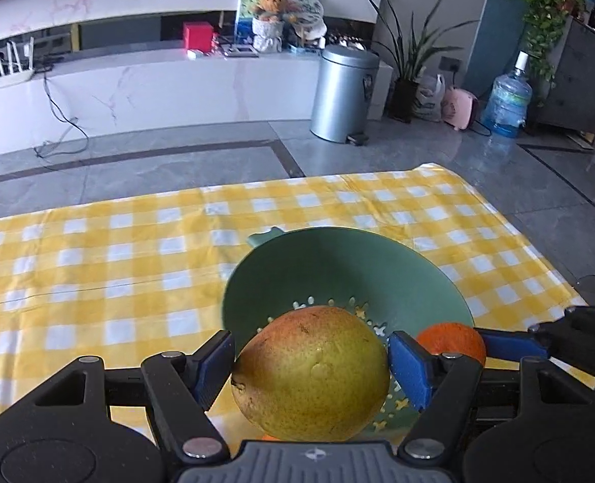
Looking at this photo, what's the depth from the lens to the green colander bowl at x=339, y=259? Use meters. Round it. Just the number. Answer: 0.4
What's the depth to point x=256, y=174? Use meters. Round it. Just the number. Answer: 1.4
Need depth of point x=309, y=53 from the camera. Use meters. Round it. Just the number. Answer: 1.6
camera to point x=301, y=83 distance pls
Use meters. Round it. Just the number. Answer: 1.7
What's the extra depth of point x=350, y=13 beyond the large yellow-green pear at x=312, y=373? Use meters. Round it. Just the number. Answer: 1.6
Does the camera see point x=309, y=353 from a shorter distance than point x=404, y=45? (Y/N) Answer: Y.
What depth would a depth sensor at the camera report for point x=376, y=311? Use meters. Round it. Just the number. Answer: 0.4
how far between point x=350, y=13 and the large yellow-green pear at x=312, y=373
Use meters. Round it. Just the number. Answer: 2.0
